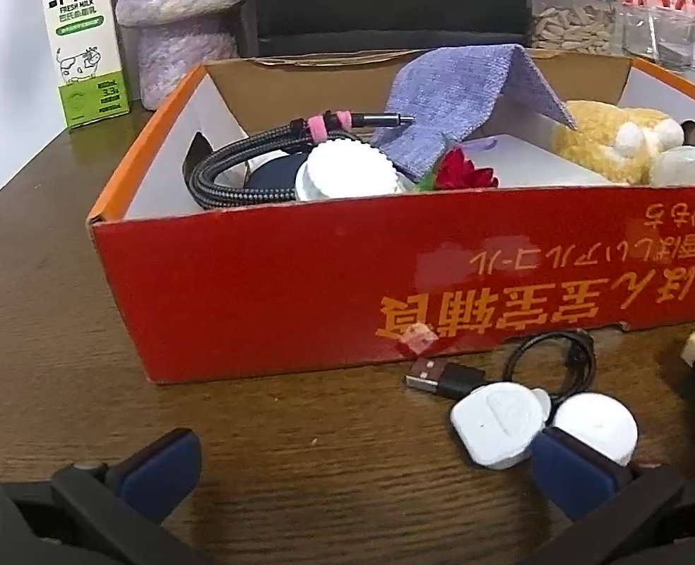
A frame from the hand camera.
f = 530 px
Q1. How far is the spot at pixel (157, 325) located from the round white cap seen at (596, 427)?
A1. 0.147 m

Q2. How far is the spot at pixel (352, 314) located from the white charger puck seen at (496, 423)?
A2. 0.058 m

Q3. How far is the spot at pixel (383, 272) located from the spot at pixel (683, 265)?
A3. 0.120 m

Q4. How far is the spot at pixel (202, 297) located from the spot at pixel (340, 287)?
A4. 0.044 m

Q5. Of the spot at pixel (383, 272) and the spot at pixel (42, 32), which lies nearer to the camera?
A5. the spot at pixel (383, 272)

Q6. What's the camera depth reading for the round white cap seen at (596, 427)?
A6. 0.149 m

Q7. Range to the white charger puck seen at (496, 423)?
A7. 0.153 m

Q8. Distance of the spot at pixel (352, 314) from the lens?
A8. 0.174 m

